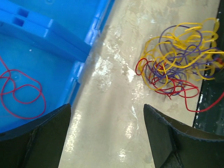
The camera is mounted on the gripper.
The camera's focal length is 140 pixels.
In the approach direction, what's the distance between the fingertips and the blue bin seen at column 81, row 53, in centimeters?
~7.5 centimeters
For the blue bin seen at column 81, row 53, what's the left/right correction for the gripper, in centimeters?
3.6 centimeters to the left
